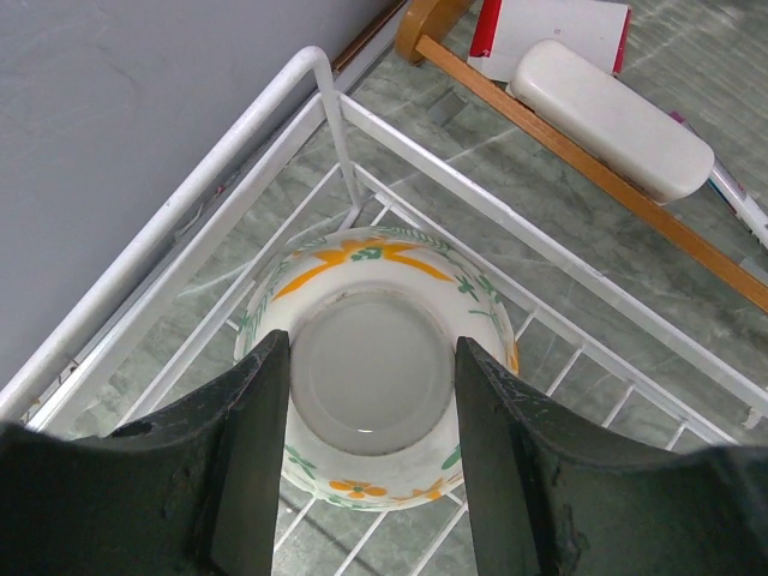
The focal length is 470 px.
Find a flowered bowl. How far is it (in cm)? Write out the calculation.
Location: (375, 305)
Edges: (330, 235), (436, 497)
Apparent span = √((436 − 330)² + (497 − 235)²) = 283 px
Real span ≈ 9.2 cm
Depth = focal length × real span ÷ apparent span = 470 × 9.2 ÷ 283 = 15.3 cm
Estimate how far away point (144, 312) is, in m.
0.149
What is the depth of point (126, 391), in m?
0.248
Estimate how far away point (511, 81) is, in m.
0.234
